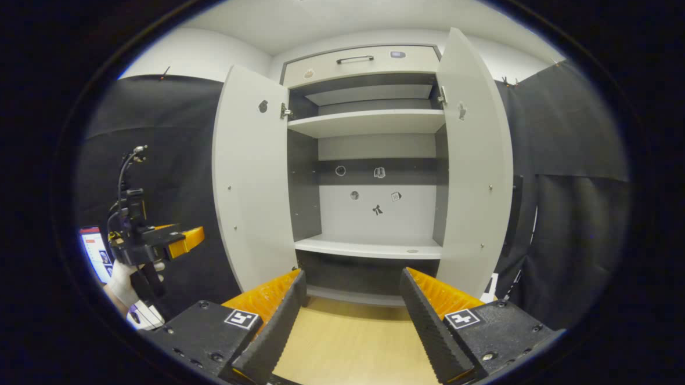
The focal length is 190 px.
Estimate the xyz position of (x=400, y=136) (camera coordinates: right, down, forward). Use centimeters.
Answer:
(24.3, -27.1, 72.6)

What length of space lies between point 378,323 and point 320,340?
0.242 metres

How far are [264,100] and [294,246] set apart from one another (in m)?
0.554

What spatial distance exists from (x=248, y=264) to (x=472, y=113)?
24.59 inches

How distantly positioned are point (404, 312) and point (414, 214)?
1.636 feet

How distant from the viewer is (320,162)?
853mm

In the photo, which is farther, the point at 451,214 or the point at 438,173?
the point at 438,173

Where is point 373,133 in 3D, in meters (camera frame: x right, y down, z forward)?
(0.122, -0.269, 0.704)

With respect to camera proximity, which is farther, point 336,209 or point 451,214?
point 336,209

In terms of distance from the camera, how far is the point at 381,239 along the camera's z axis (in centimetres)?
73.9

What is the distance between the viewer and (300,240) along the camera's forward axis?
694mm

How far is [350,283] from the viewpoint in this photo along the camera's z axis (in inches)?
28.77

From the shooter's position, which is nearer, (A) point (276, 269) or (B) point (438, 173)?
(A) point (276, 269)

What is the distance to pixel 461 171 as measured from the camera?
0.332 meters

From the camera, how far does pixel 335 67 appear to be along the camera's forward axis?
0.465 meters

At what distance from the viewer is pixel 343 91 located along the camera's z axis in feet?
1.978

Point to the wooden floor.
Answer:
[354,348]

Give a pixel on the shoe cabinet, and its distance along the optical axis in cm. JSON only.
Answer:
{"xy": [378, 243], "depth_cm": 66.9}

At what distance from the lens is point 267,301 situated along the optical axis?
0.291 feet
